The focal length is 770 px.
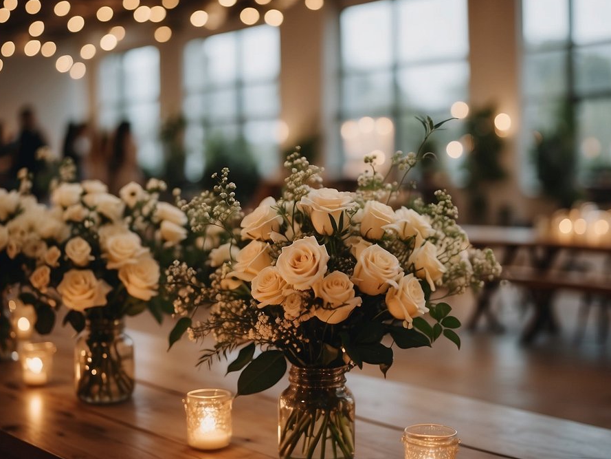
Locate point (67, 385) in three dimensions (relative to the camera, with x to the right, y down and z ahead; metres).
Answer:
(-0.69, 0.45, 2.28)

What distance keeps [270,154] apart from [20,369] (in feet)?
42.8

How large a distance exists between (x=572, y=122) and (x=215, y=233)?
981cm

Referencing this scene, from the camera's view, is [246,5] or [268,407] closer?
[268,407]

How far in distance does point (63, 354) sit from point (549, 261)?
4909 mm

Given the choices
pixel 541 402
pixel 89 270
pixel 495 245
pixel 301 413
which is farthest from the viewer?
pixel 495 245

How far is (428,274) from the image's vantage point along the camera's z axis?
1.48 meters

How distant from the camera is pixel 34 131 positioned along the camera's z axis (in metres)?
8.20

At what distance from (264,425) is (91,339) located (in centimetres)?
54

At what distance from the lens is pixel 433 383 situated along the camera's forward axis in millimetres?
4821

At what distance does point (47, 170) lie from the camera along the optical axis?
27.0 feet

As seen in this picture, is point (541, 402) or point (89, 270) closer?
point (89, 270)

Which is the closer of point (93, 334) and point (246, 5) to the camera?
point (93, 334)

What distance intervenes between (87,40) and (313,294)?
17912 millimetres

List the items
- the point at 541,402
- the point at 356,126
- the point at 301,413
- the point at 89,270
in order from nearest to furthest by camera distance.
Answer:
the point at 301,413
the point at 89,270
the point at 541,402
the point at 356,126

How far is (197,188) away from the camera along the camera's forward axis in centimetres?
1567

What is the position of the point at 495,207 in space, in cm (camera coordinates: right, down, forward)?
(294, -34, 1179)

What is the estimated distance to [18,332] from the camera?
9.54 ft

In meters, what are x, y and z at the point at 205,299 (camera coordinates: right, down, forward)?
(-0.21, 0.15, 1.66)

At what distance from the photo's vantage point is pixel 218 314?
1591 mm

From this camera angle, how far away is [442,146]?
1227 centimetres

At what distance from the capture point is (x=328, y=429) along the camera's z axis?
1.55 metres

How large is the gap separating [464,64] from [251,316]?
1134cm
